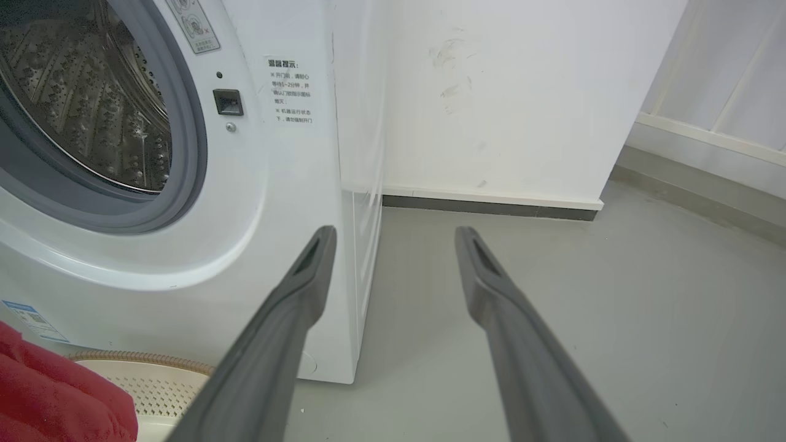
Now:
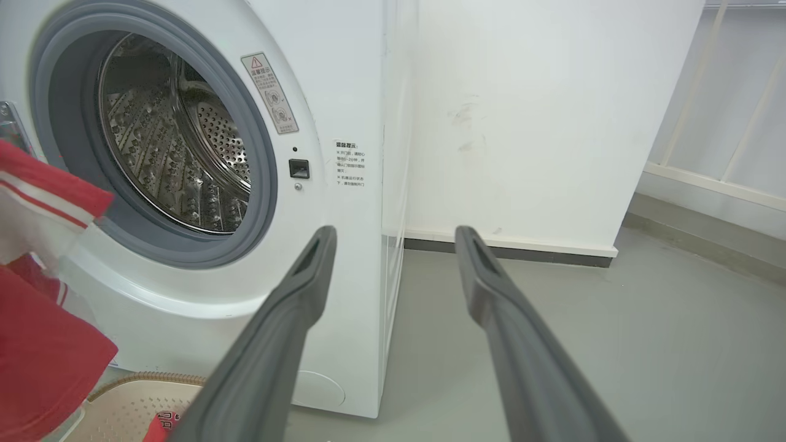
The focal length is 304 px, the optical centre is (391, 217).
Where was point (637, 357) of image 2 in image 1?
[619, 311]
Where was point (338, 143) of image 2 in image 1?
[270, 62]
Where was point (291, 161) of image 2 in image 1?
[216, 91]
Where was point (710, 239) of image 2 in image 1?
[695, 191]
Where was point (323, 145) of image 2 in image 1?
[252, 64]
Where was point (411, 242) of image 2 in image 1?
[389, 199]
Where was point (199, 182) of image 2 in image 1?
[142, 135]
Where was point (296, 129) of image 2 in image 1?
[217, 45]
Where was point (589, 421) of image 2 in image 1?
on the gripper
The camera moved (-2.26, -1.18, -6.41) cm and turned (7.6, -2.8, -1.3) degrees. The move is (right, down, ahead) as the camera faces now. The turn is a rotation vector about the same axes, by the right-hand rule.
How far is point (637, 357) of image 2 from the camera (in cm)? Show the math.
Same point in image 1: (619, 311)
Lens distortion: too large to triangulate
Estimated depth ≈ 67.8 cm
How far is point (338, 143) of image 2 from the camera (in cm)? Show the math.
Same point in image 1: (270, 62)
Lens distortion: small
Corrected for the turn = (270, 62) rotated by (-7.6, 2.8, 1.3) degrees = (296, 110)
Parallax in x = 296 - 338 = -42 px
Pixels from centre = 296 - 391 = -95 px
Depth = (focal length · move right - pixels from centre · move ahead) / parallax = (304 · (-2.26) - (-95) · (-6.41)) / (-42) = (-687.04 - 608.95) / (-42) = -1295.99 / (-42) = 30.9 cm
